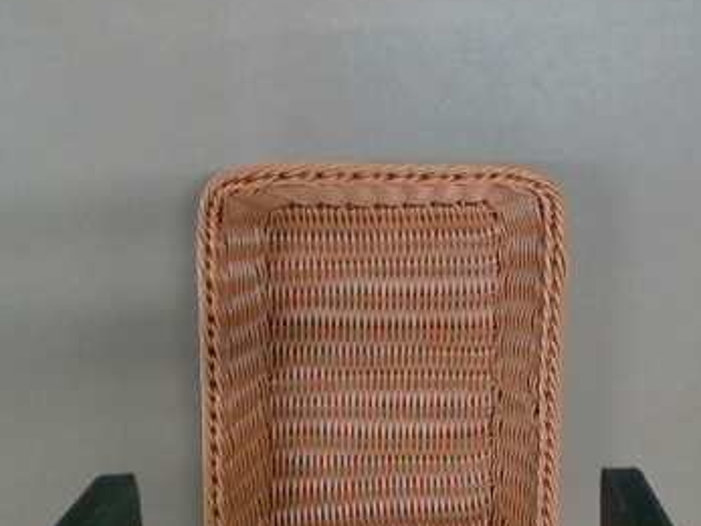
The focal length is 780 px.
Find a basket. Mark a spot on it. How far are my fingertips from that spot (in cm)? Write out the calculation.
Where the fingertips would meet: pixel (371, 484), depth ≈ 16.4 cm
Basket: pixel (380, 302), depth ≈ 57.0 cm
Ahead = object depth − fingertip depth = 57.0 − 16.4 = 40.6 cm
Right of the fingertips ≈ -2.0 cm
Down from the fingertips ≈ 1.5 cm
Straight-line distance = √(ahead² + right² + down²) = √(40.6² + (-2.0)² + 1.5²) = 40.7 cm
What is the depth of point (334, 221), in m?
0.56
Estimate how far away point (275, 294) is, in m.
0.57
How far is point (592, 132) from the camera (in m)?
0.57
